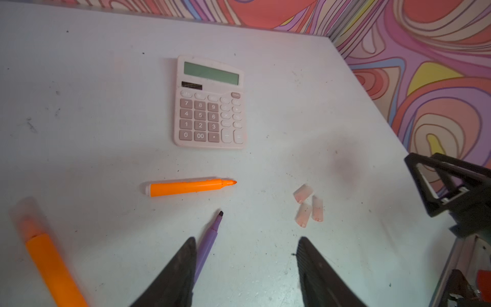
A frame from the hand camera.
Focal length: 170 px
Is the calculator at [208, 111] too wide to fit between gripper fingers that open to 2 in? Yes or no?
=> yes
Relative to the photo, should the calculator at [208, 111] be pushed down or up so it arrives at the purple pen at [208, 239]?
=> down
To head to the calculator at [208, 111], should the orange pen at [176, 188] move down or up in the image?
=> up
